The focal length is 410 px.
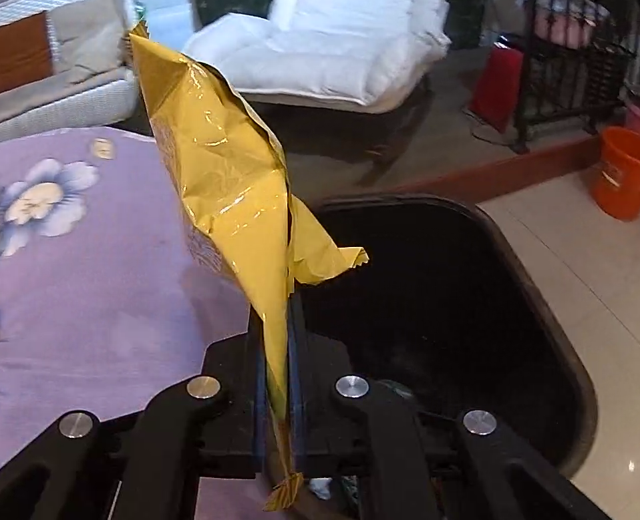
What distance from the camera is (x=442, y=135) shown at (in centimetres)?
145.3

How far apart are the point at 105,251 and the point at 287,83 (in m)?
0.96

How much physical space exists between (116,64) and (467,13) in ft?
7.22

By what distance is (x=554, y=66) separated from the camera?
1273 millimetres

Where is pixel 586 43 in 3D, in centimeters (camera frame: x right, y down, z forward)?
(108.3, -78.7, 119.7)

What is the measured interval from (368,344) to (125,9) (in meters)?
1.53

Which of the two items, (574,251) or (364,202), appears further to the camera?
(574,251)

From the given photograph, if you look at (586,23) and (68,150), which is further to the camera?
(586,23)

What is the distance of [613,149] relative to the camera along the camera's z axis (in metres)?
1.15

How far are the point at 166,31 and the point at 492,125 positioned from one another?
1990 millimetres

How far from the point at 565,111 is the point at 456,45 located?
4.285 feet

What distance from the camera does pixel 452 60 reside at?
2.18 m

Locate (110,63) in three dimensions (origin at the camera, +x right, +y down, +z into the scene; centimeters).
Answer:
(-73.4, -68.5, 119.4)

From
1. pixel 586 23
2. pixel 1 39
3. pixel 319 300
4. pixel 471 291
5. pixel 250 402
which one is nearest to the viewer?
pixel 250 402

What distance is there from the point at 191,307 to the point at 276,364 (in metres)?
0.16

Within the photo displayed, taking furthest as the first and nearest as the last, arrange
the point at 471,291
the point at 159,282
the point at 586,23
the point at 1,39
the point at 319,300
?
the point at 1,39 → the point at 586,23 → the point at 319,300 → the point at 471,291 → the point at 159,282

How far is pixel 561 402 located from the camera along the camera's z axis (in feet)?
0.78

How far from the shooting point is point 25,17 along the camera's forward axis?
1.24 meters

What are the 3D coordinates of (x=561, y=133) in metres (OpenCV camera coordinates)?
(1.015, -0.481, 1.433)

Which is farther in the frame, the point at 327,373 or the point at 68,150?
the point at 68,150

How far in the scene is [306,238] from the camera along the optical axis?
0.399ft

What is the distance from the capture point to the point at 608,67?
4.352 ft

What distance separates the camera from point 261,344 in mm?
94
